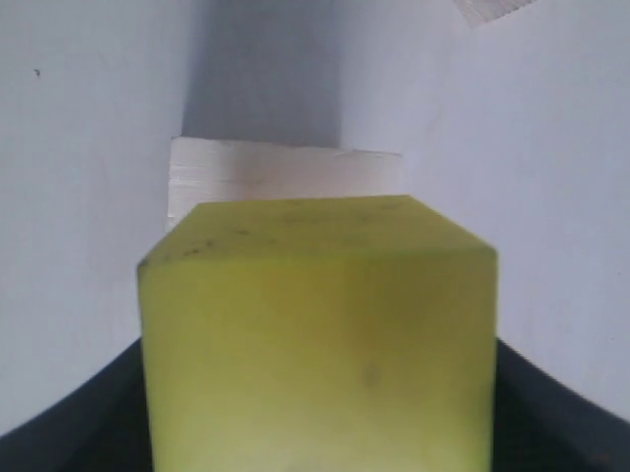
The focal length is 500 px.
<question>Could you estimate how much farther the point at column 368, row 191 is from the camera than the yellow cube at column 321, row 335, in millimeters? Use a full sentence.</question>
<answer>The depth of the point at column 368, row 191 exceeds that of the yellow cube at column 321, row 335 by 104 millimeters.</answer>
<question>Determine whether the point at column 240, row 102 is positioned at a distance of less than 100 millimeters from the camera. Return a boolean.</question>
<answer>false</answer>
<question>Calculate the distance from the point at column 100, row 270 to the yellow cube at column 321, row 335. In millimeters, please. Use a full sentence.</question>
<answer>Going straight from the point at column 100, row 270 to the yellow cube at column 321, row 335 covers 191 millimeters.</answer>
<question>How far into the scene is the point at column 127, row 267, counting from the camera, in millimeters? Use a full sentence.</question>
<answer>The estimated depth of the point at column 127, row 267 from the camera is 242 millimeters.</answer>
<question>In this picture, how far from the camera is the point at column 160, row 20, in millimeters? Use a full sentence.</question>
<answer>The distance between the camera and the point at column 160, row 20 comes out to 230 millimeters.</answer>
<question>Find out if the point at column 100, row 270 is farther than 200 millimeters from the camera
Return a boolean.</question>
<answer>true</answer>
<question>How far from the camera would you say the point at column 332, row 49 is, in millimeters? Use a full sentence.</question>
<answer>The range from the camera to the point at column 332, row 49 is 250 millimeters.</answer>
